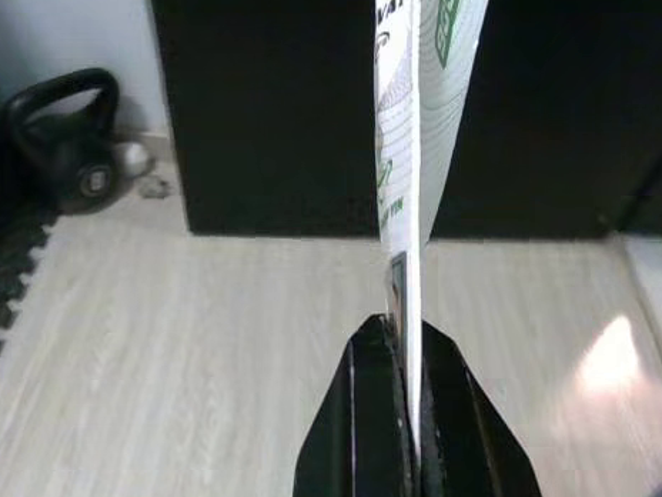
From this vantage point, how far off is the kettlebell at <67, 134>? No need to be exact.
38 in
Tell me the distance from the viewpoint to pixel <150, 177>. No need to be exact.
42 in
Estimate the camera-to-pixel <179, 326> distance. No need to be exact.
35 in
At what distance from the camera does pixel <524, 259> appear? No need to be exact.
43 in
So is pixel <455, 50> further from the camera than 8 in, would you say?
no
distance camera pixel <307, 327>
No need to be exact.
36 in
